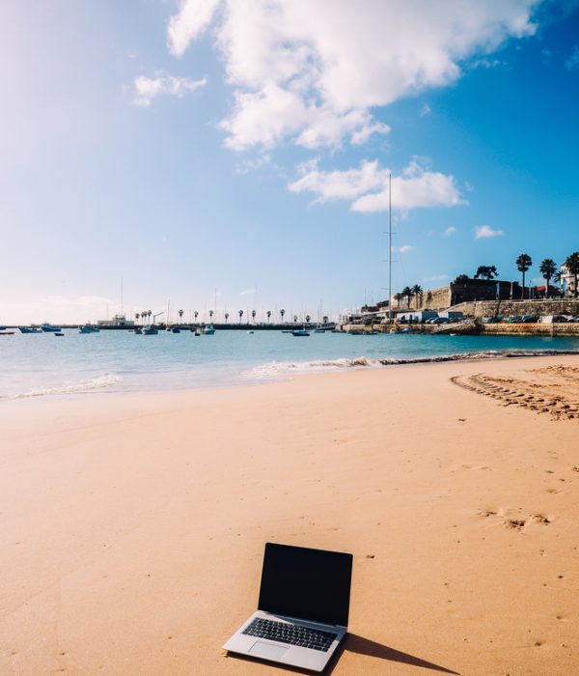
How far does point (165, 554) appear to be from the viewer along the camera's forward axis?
478 cm

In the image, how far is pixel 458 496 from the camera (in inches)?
246

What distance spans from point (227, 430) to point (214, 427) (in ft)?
1.62

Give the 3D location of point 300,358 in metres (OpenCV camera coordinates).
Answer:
(1.16, 2.17, 48.62)

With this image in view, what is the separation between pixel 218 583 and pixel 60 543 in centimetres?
204

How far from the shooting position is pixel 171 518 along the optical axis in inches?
225

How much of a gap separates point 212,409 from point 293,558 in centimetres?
1015

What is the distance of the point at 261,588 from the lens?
3660 mm

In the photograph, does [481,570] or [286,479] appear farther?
[286,479]

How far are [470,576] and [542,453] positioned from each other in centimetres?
484

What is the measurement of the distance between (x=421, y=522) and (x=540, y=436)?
535 cm

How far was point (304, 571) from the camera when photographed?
3611 mm

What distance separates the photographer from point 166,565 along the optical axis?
15.0 feet

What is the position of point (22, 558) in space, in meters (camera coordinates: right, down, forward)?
(-2.70, 2.23, 4.70)

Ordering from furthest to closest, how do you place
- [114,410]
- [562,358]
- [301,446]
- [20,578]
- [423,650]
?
[562,358]
[114,410]
[301,446]
[20,578]
[423,650]

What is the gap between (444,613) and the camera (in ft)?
12.2

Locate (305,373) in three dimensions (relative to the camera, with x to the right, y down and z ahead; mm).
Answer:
(965, 2135, 28188)

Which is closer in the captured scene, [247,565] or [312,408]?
[247,565]

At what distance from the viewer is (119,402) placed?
16.5 meters

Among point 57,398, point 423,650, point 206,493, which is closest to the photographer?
point 423,650

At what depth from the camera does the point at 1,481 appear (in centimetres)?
720

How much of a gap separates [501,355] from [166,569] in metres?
40.3

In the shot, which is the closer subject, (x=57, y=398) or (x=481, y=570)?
(x=481, y=570)
